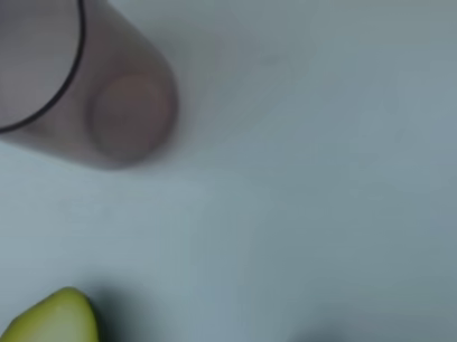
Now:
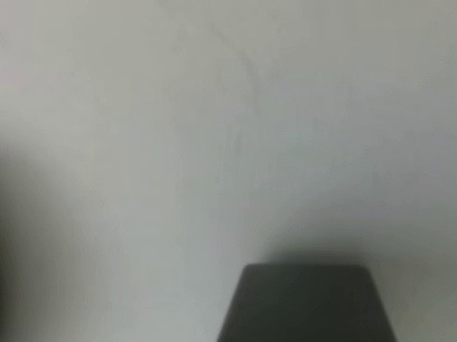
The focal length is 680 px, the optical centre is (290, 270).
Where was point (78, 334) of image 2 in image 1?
out of view
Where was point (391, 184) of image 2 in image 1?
[348, 322]
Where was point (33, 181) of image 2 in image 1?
[140, 310]
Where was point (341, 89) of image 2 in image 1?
[321, 267]
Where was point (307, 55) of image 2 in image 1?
[303, 247]
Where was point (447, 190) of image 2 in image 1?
[381, 327]
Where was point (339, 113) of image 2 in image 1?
[320, 280]
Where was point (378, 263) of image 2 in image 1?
out of view
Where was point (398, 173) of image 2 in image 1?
[352, 316]
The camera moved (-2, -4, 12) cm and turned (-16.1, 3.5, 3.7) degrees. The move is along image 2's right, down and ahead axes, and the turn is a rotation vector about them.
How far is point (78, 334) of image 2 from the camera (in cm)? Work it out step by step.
Same point in image 1: out of view, so can't triangulate
Depth by eye ≈ 20.0 cm
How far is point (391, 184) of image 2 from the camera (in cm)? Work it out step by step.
Same point in image 1: (348, 322)
Lens distortion: small
Corrected for the turn = (348, 322) rotated by (16.1, -3.5, -3.7) degrees = (304, 126)
Disparity in x = 304 - 391 = -87 px
Pixels from centre = 304 - 290 = 14 px
Depth = (focal length × move right - pixels from centre × move ahead) / disparity = (680 × (-2) - 14 × 12) / (-87) = (-1360 - 168) / (-87) = -1528 / (-87) = 17.6 cm
